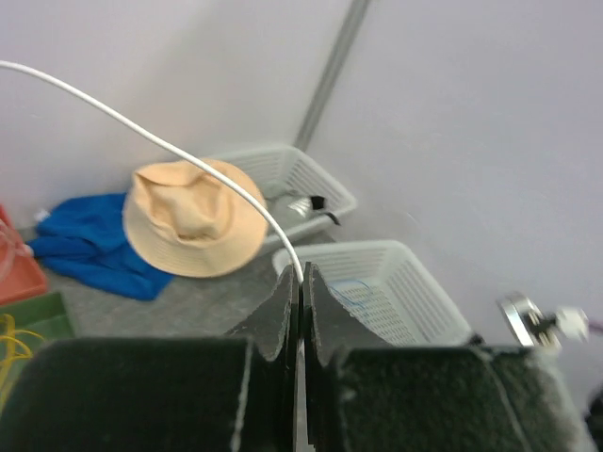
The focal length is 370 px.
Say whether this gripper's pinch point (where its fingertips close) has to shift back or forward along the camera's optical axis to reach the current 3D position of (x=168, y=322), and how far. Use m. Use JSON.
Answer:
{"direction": "forward", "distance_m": 0.454}

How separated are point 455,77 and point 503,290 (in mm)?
417

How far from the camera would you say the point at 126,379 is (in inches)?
1.23

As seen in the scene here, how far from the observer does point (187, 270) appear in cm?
66.0

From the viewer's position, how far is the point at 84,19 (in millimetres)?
509

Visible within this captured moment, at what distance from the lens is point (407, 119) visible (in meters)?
0.78

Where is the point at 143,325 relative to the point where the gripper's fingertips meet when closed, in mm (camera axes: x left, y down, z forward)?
(258, 137, 434)

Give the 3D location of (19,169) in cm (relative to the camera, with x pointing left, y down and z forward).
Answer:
(46.3, -9.4, 58.7)

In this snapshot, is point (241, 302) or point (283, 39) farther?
point (283, 39)

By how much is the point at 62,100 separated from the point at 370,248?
61.3cm

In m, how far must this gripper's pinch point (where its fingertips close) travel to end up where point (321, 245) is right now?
0.58

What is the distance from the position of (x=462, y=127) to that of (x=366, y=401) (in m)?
0.76

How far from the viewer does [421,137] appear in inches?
30.05

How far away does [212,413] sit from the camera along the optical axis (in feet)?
0.10

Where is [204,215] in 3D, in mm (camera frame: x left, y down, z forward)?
(171, -21, 619)

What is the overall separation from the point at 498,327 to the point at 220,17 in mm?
777

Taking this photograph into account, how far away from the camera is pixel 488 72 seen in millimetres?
650

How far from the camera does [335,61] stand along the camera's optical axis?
0.85 m

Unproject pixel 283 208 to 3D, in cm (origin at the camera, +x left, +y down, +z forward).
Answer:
(5.1, -4.0, 78.8)

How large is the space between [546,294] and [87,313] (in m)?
0.78

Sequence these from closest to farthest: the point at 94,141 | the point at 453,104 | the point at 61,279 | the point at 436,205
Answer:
1. the point at 61,279
2. the point at 94,141
3. the point at 453,104
4. the point at 436,205

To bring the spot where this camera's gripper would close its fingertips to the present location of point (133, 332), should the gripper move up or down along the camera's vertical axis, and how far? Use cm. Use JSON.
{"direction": "down", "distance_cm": 14.5}

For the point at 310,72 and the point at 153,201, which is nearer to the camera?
the point at 153,201

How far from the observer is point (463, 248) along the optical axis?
748mm

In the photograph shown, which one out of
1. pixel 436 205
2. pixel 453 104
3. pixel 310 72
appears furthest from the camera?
pixel 310 72

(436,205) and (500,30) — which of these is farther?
(436,205)

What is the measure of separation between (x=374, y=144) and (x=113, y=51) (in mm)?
542
